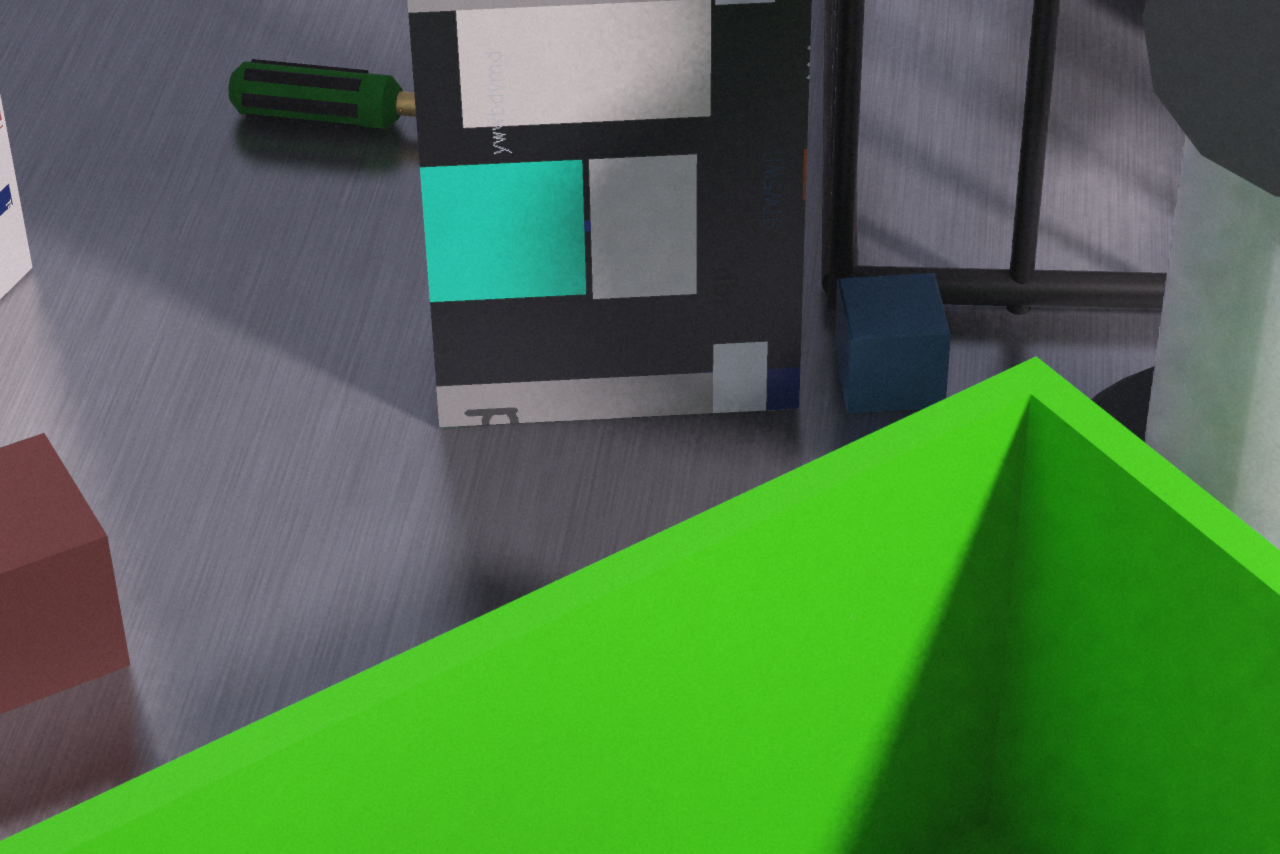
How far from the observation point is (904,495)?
52.4 centimetres

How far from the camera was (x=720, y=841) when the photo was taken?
0.551 meters

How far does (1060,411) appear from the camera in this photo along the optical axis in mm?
525

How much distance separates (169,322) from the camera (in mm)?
744

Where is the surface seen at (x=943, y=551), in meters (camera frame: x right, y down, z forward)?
(0.057, 0.023, 0.541)

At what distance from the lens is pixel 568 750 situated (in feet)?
1.665

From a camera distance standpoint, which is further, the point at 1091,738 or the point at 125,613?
the point at 125,613

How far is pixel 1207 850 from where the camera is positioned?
53.7 cm

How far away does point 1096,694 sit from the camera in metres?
0.550

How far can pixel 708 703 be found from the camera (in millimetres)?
524

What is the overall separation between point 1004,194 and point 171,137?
23.2cm

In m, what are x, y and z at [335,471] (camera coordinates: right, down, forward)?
(-0.074, 0.011, 0.698)

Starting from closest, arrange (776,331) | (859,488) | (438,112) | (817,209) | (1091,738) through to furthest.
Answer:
1. (859,488)
2. (1091,738)
3. (438,112)
4. (776,331)
5. (817,209)

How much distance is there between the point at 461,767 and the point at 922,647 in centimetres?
10.6

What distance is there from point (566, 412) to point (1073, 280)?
136mm

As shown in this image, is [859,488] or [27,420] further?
[27,420]

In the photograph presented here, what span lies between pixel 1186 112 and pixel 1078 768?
130mm
